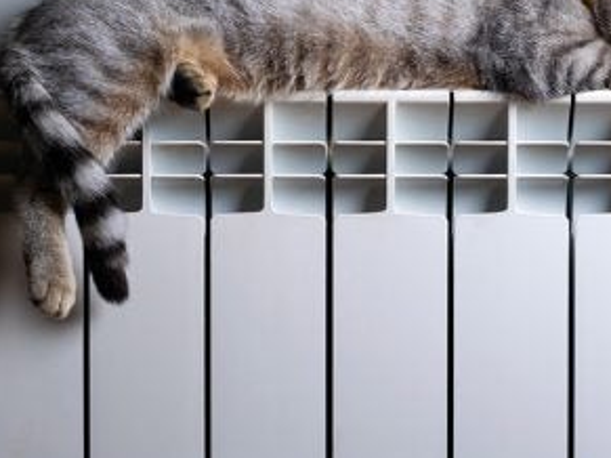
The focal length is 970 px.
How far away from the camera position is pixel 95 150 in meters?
0.91

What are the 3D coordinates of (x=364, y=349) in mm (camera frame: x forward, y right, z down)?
(906, 55, 112)

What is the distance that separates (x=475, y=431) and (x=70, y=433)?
0.38 m

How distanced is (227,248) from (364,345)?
0.16m

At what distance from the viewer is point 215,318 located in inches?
36.1

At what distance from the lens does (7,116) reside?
941mm

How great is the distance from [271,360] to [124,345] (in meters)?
0.14

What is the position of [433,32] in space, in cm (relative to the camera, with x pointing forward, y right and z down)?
(101, 14, -21)

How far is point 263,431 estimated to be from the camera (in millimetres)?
918

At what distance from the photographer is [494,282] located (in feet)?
2.94

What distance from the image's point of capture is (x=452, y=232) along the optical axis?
36.0 inches

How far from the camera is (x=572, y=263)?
0.91 metres

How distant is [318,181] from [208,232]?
113 millimetres

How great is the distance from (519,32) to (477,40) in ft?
0.16

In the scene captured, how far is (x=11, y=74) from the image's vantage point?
91 cm

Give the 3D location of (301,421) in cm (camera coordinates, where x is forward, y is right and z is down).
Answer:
(92, 0, 18)

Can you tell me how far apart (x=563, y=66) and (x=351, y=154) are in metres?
0.23

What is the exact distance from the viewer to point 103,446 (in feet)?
3.05
